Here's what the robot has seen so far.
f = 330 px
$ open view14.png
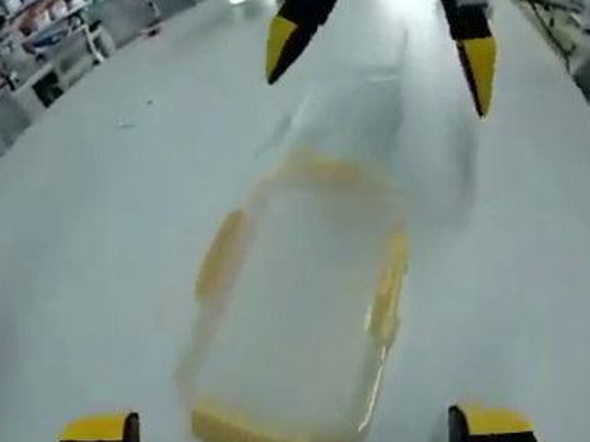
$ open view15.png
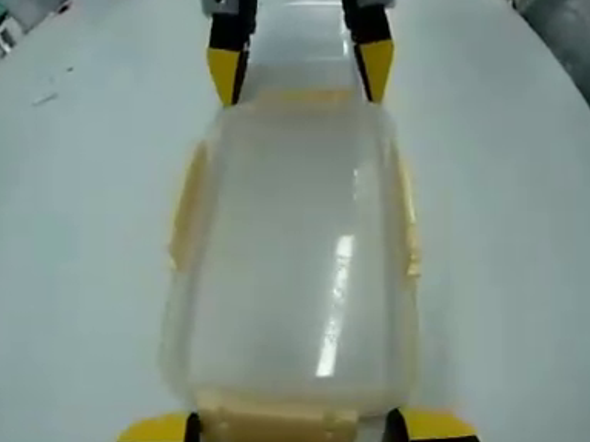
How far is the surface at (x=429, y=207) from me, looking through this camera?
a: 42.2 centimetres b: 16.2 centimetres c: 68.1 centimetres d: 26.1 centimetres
b
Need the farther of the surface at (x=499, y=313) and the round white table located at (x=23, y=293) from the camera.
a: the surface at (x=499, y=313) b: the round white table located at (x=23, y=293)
b
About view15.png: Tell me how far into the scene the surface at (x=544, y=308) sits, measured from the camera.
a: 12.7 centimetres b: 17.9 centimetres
a
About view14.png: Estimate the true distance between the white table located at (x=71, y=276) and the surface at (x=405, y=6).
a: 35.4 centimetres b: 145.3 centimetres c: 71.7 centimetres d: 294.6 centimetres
c
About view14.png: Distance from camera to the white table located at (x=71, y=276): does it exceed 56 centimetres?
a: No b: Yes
a
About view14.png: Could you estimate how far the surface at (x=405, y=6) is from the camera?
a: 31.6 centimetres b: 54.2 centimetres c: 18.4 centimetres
b
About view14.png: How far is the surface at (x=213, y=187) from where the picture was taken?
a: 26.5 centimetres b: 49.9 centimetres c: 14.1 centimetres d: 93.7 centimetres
a
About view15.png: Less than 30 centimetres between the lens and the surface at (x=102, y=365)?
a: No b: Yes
b
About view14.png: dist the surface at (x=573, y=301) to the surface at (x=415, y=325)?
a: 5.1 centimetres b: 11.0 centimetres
b
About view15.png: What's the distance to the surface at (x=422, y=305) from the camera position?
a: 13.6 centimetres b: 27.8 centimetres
a
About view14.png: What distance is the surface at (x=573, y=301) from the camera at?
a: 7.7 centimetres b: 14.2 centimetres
b
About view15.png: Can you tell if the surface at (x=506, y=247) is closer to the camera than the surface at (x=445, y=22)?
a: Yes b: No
a
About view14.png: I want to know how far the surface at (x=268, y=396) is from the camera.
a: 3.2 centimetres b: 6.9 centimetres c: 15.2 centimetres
c
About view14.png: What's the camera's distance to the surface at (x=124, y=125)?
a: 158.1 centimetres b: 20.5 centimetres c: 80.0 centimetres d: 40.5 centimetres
d
